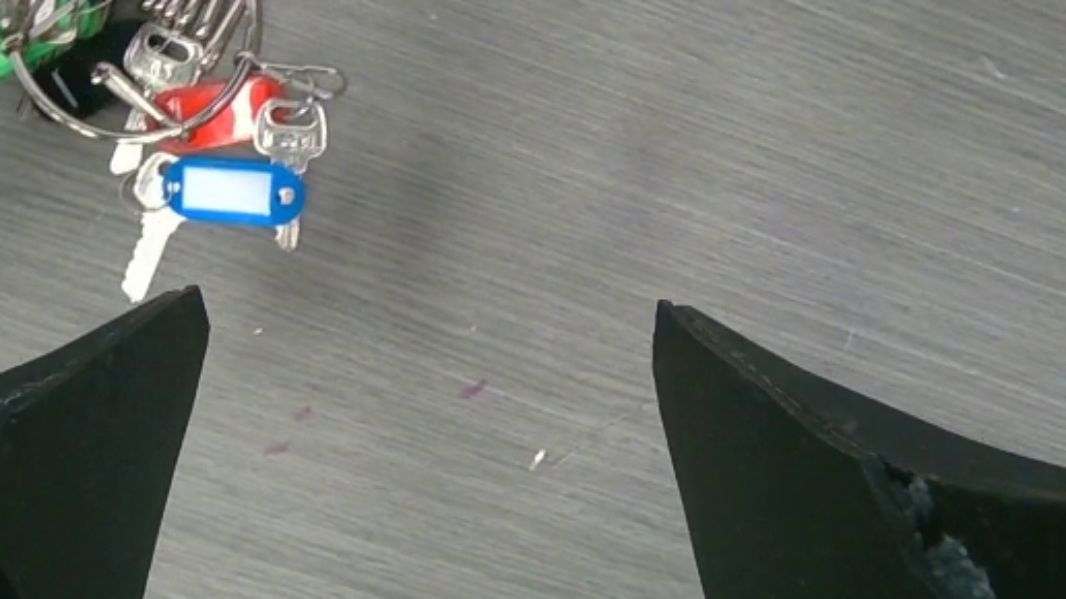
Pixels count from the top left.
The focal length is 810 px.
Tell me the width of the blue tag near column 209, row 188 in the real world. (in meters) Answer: My estimate is 0.021 meters.
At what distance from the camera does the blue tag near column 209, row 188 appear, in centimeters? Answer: It's 27.7 centimeters away.
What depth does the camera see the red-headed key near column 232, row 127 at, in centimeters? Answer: Depth: 27.8 centimeters.
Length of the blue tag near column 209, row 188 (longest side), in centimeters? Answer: Roughly 4.8 centimeters.
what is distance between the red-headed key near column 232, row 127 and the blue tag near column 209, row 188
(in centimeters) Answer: ~2.3 centimeters
